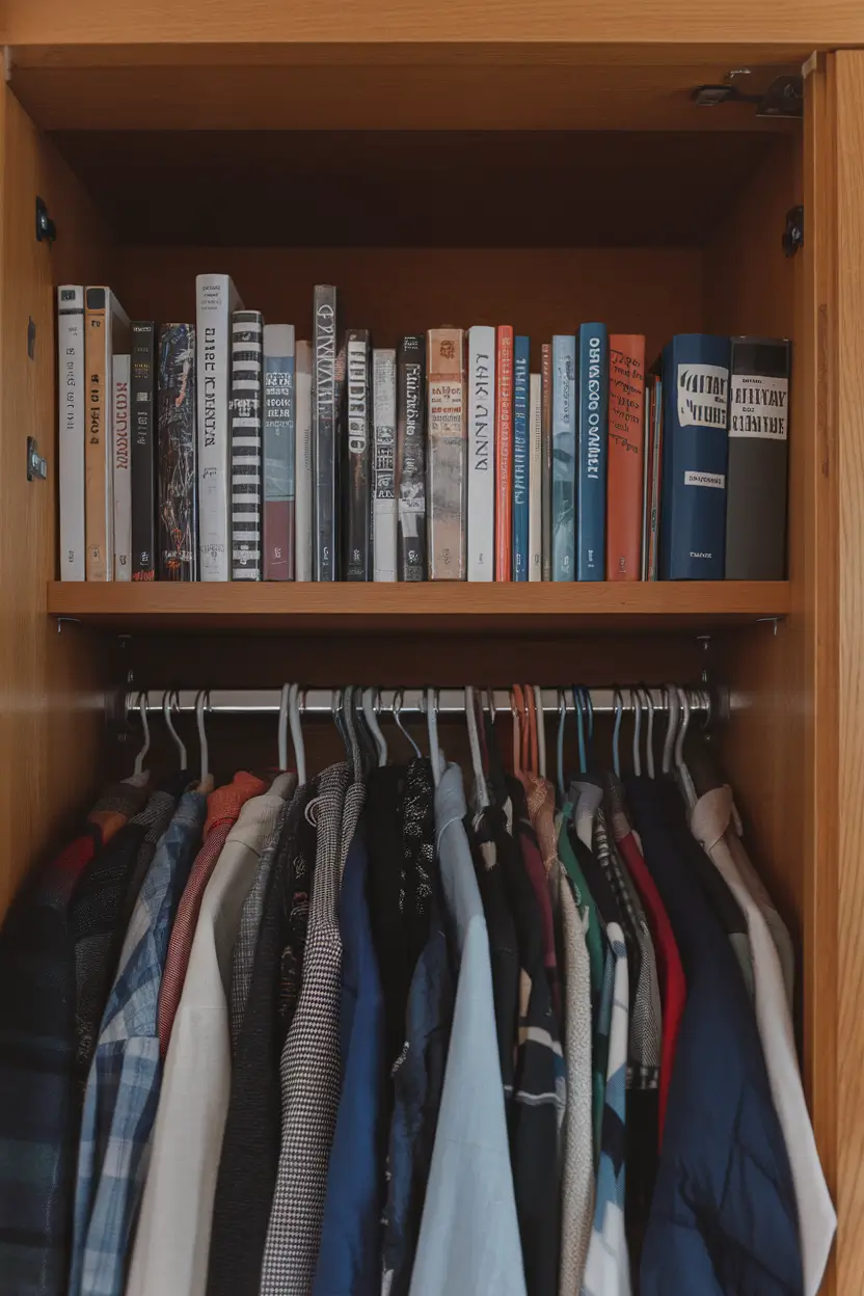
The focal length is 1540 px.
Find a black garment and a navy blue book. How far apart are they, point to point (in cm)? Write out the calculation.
Black garment: pixel (401, 882), depth ≈ 127.4 cm
Navy blue book: pixel (592, 451), depth ≈ 134.5 cm
Gap across the image ≈ 40.2 cm
Depth gap = 134.5 − 127.4 = 7.1 cm
Total distance = √(gap across the image² + depth gap²) = √(40.2² + 7.1²) = 40.8 cm
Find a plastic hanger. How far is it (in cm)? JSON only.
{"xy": [145, 733], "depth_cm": 148.2}
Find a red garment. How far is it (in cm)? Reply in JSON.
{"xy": [665, 965], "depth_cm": 127.3}
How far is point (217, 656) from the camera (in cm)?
159.7
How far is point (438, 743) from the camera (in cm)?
153.2
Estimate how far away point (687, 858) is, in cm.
134.2
